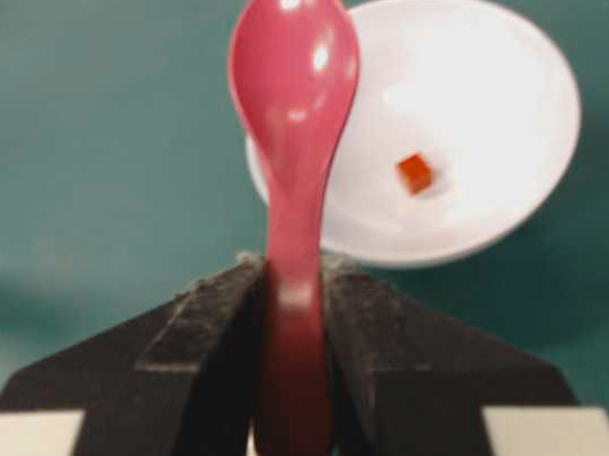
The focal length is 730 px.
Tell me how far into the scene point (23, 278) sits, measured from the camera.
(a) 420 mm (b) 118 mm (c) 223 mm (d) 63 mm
a
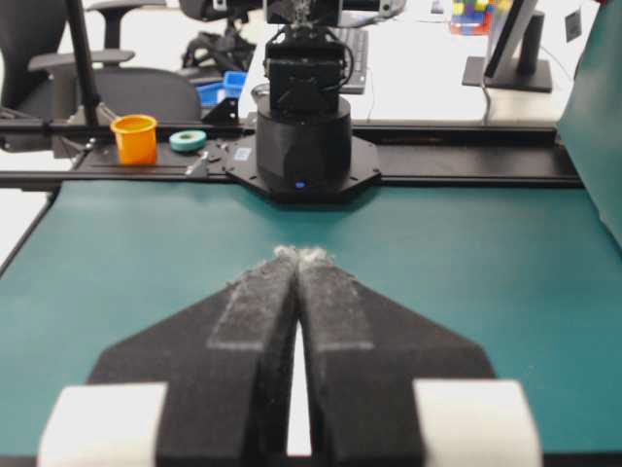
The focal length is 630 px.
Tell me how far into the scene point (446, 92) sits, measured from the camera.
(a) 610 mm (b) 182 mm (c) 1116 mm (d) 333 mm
c
